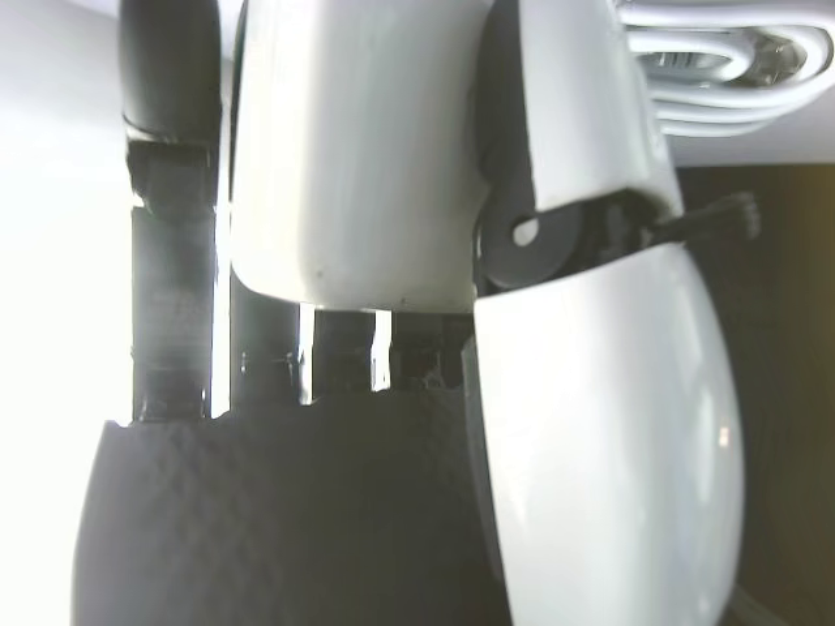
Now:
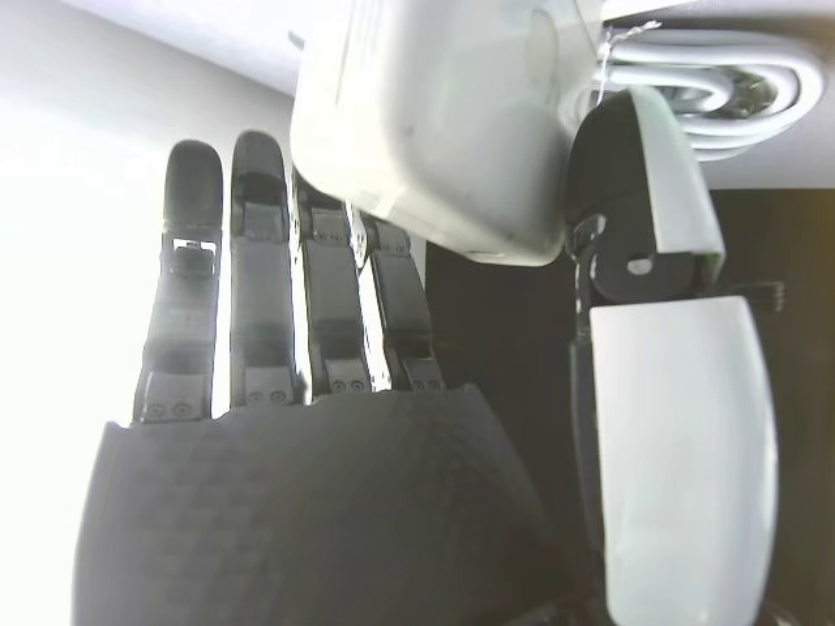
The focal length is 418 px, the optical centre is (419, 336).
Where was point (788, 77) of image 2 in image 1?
[819, 38]
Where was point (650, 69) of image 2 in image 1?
[662, 34]
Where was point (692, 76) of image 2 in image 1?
[708, 40]
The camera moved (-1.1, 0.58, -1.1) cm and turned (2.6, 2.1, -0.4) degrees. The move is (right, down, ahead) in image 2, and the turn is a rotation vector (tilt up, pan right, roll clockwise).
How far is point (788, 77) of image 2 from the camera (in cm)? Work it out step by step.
Match in image 1: (819, 38)
Lens distortion: too large to triangulate
Depth ≈ 17.7 cm
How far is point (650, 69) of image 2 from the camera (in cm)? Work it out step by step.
Match in image 1: (662, 34)
Lens distortion: too large to triangulate
Depth ≈ 17.7 cm
